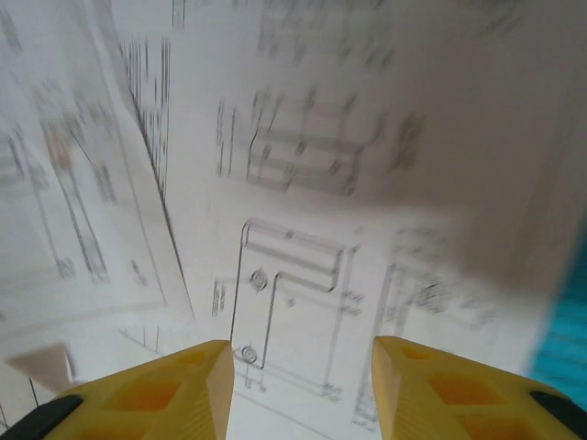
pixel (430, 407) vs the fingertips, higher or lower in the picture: lower
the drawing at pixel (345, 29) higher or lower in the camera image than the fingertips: higher
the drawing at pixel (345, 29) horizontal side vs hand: right
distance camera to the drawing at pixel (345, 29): 11.1 centimeters
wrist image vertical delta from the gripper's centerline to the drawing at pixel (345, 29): 7.6 centimeters up
